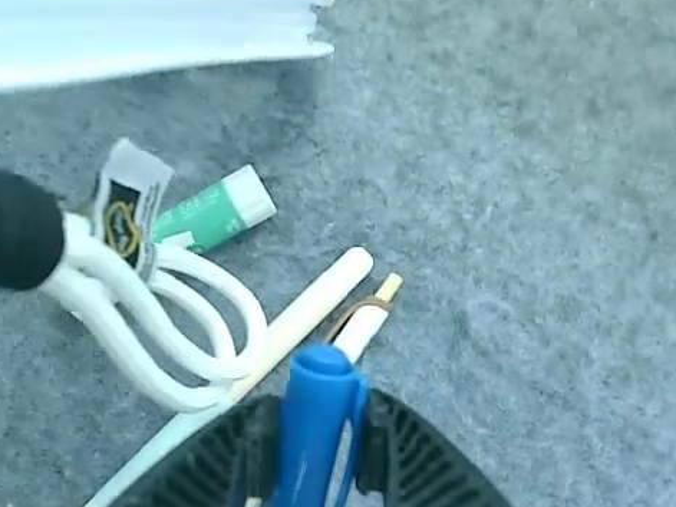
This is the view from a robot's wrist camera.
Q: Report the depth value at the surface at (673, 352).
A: 22.6 cm
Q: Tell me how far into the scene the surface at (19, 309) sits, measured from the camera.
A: 24.4 cm
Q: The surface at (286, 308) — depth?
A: 23.8 cm
